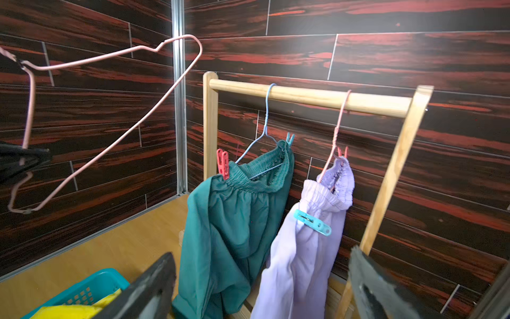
(1) Turn the picture a full 360 degrees. Is the red-pink clothespin at pixel column 222, row 155 now to the right or left of the light blue clothespin at pixel column 312, row 222? Return JSON.
Solution: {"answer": "left"}
(2) Rotate this picture by 180°. Which side is the light blue clothespin at pixel column 312, row 222 on relative to the red-pink clothespin at pixel column 222, row 155, left or right? Return JSON.
Solution: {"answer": "left"}
